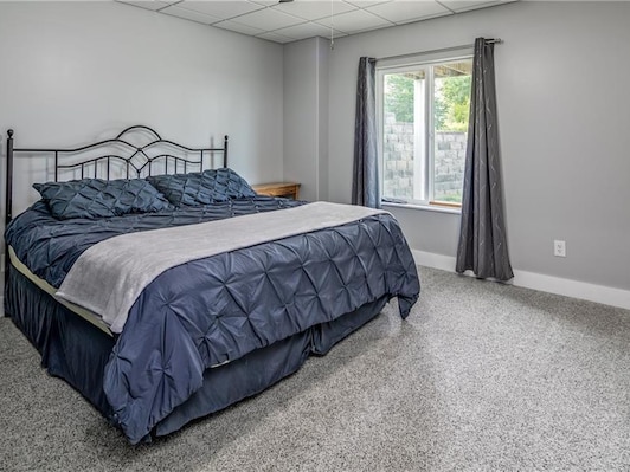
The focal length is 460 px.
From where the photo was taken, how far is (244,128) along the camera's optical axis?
189 inches

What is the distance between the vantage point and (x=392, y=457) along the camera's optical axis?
1.76 m

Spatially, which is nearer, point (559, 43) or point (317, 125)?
point (559, 43)

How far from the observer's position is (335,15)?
408 centimetres

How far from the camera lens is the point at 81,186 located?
309 centimetres

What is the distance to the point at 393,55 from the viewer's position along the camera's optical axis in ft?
14.7

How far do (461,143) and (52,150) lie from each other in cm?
341

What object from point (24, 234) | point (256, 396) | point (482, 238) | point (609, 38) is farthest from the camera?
point (482, 238)

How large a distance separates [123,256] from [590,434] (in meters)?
2.11

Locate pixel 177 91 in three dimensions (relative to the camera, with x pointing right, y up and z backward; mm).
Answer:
(-1247, 1306, -4131)

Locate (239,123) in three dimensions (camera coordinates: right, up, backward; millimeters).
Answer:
(-782, 1168, -4752)

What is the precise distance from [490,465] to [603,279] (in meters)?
2.40

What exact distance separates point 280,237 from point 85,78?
2.26 meters

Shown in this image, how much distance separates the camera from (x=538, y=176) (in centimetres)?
373

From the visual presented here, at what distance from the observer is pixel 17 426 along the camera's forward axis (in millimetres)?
1940

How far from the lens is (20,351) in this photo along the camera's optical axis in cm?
264

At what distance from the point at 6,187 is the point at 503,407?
331 cm

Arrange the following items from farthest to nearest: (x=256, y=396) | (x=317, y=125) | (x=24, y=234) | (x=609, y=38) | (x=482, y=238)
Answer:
(x=317, y=125), (x=482, y=238), (x=609, y=38), (x=24, y=234), (x=256, y=396)

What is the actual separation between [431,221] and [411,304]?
1558mm

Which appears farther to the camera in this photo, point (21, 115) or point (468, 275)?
point (468, 275)

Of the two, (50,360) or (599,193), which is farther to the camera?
(599,193)

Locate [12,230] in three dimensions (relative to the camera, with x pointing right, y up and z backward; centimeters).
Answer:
(-191, 4, -288)

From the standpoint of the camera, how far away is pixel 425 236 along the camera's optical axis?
4524 millimetres
